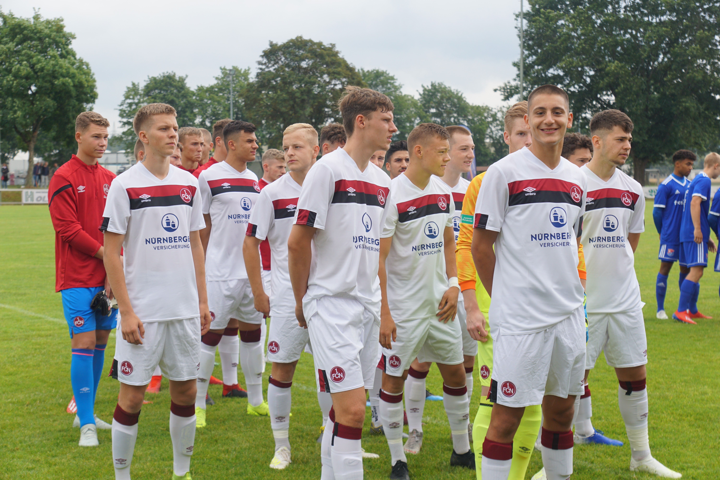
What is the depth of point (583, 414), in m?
7.340
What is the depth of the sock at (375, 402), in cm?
765.0
